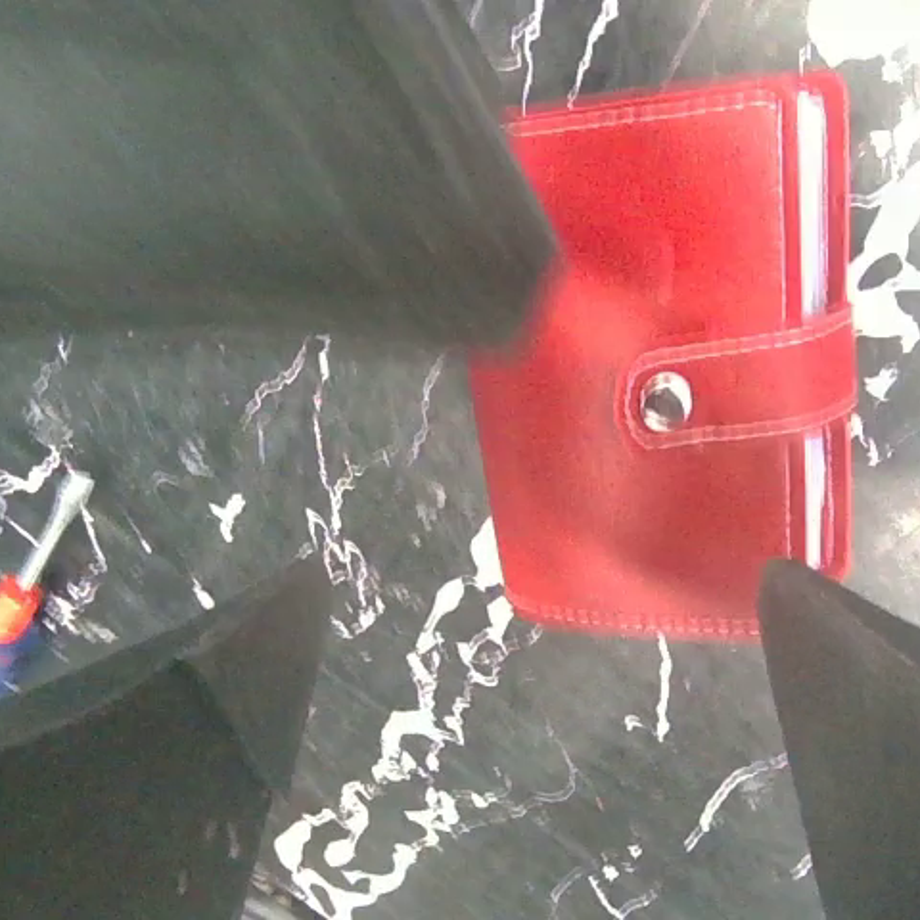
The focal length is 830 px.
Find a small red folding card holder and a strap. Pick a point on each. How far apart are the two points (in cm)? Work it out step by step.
Small red folding card holder: pixel (662, 407), depth ≈ 14.9 cm
Strap: pixel (769, 382), depth ≈ 14.2 cm
Gap across the image ≈ 1.8 cm
Depth gap = 14.9 - 14.2 = 0.7 cm
Total distance = √(gap across the image² + depth gap²) = √(1.8² + 0.7²) = 1.9 cm
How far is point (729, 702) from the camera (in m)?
0.207
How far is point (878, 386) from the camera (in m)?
0.163
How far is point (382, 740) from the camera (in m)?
0.255
